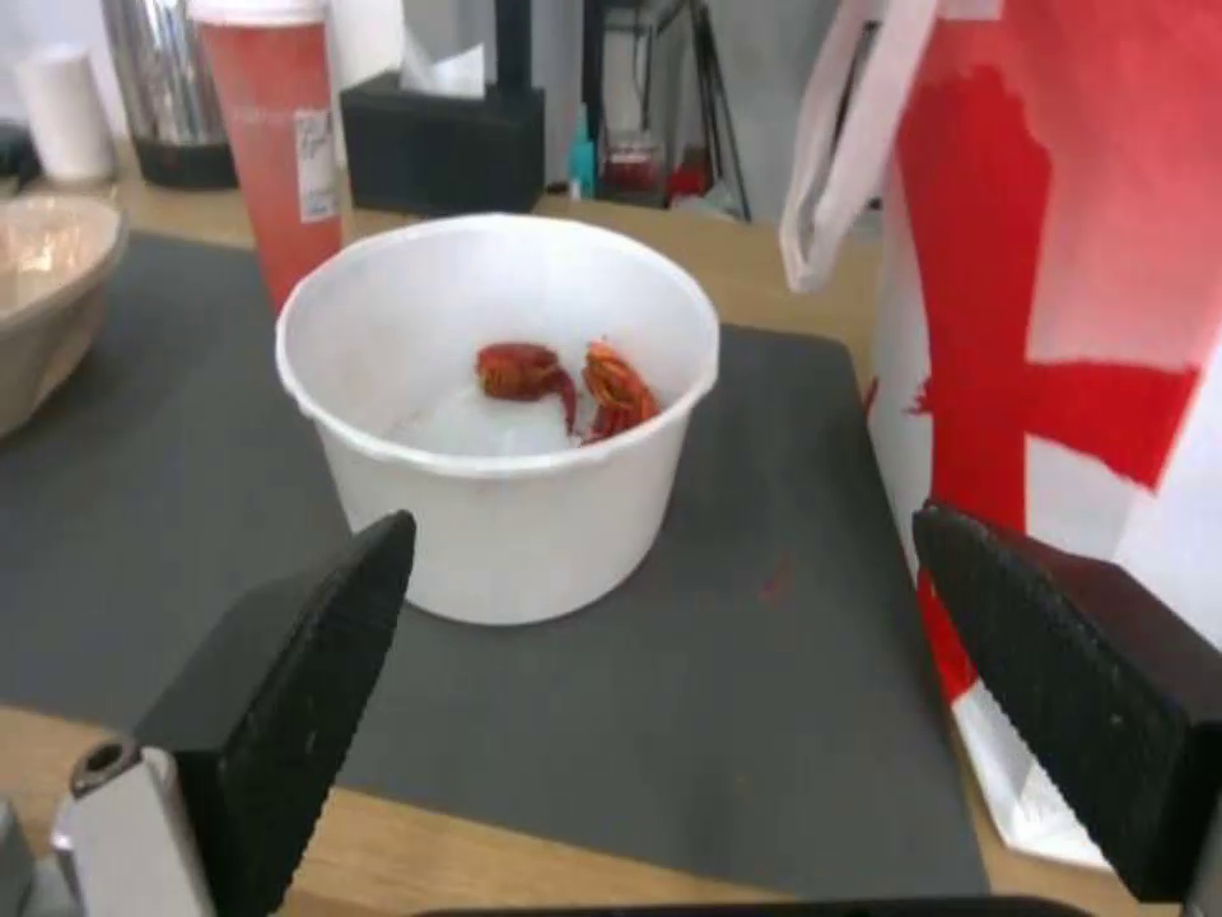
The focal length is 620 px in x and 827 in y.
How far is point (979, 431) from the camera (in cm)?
24.4
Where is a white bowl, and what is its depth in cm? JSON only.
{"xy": [532, 533], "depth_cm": 27.2}
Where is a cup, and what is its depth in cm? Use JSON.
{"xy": [265, 46], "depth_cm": 40.3}
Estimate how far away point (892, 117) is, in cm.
22.9
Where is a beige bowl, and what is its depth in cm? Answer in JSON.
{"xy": [61, 240], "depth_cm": 46.2}
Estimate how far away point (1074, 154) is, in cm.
19.4
